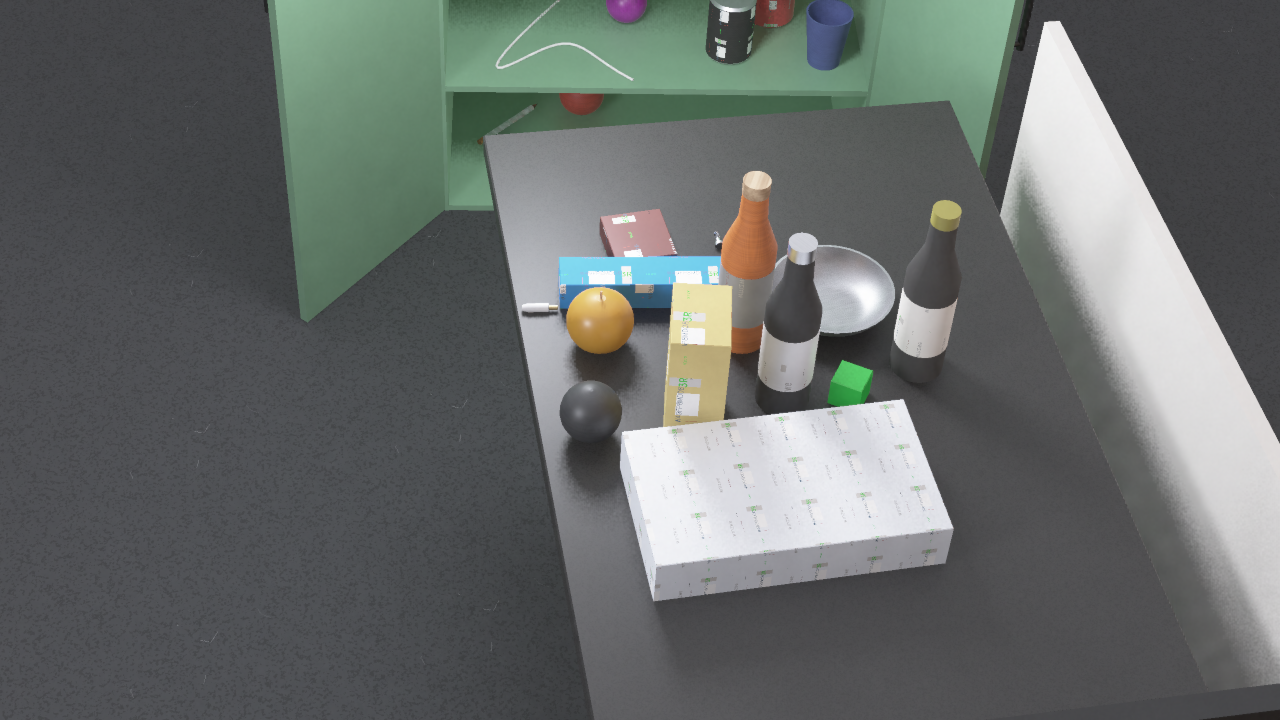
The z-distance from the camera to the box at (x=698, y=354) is 2.07 m.
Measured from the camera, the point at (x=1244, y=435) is 2.11 m away.
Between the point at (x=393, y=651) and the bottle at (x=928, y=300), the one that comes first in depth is the bottle at (x=928, y=300).
